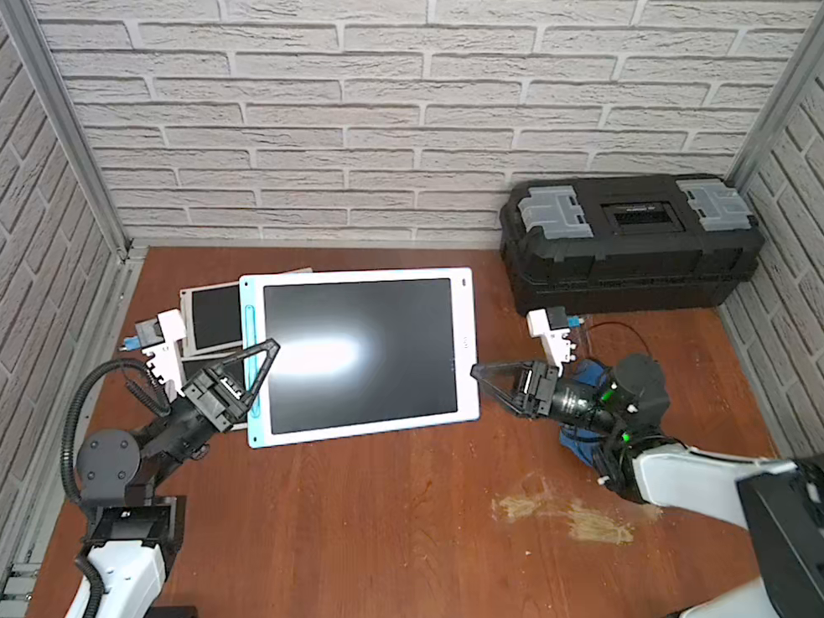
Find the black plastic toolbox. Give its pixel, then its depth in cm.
(571, 246), 99.4 cm
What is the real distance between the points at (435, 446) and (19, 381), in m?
0.649
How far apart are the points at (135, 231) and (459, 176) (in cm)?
66.6
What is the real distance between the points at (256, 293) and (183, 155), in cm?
56.4
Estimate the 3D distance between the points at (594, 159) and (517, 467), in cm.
58.1
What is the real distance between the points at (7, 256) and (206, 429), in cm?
49.5
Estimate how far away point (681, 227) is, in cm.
101.8
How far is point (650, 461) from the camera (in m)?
0.659
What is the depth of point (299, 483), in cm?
92.3
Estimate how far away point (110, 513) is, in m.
0.612
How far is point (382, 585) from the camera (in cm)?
82.9
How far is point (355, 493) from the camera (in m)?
0.908
